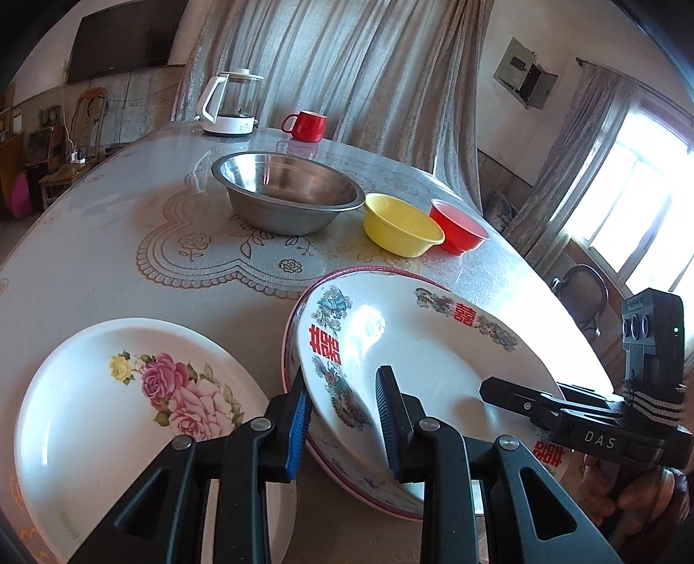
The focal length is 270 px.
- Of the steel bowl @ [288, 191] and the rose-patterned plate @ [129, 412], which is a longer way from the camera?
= steel bowl
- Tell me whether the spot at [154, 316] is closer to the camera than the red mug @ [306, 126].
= yes
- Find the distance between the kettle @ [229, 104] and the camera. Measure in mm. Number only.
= 1281
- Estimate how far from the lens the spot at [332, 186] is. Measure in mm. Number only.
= 315
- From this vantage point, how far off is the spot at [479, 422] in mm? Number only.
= 159
